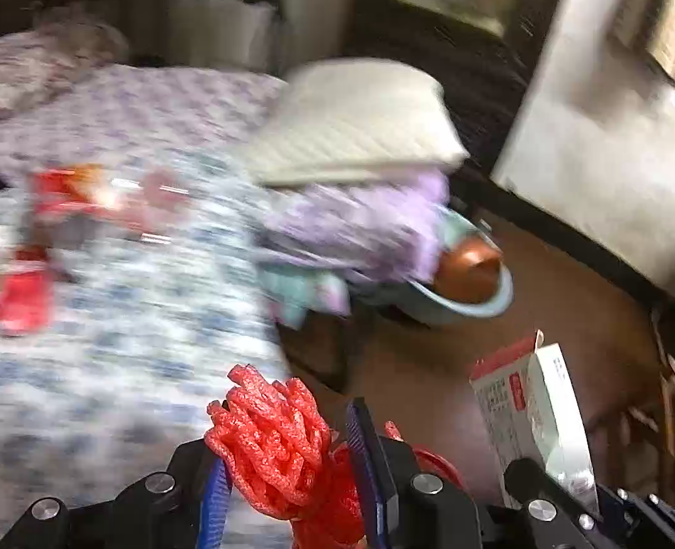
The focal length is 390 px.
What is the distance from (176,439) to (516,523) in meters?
0.19

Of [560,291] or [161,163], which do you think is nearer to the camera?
[161,163]

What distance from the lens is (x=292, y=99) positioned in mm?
807

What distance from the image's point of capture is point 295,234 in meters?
0.53

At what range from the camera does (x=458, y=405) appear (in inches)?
33.27

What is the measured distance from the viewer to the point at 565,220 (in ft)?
4.56

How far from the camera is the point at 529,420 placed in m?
0.14

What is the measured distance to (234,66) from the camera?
1.39m

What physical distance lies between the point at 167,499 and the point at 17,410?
0.21 m

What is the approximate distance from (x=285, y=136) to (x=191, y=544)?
582 millimetres

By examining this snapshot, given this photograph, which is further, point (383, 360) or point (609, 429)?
point (383, 360)

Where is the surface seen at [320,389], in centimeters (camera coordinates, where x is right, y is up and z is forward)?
(-3.3, -24.5, 80.0)

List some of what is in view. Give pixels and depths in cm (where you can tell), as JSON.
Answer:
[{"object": "white pillow", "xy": [357, 126], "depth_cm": 54.2}, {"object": "crumpled red mesh net", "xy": [287, 457]}, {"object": "blue-and-white flowered bed", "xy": [44, 444], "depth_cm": 16.8}]

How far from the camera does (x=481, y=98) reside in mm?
1026

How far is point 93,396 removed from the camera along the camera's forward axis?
20.1 cm

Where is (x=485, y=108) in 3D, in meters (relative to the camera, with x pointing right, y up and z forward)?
(0.456, 0.509, 1.037)

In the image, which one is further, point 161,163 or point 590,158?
point 590,158

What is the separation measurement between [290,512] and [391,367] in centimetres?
80.9
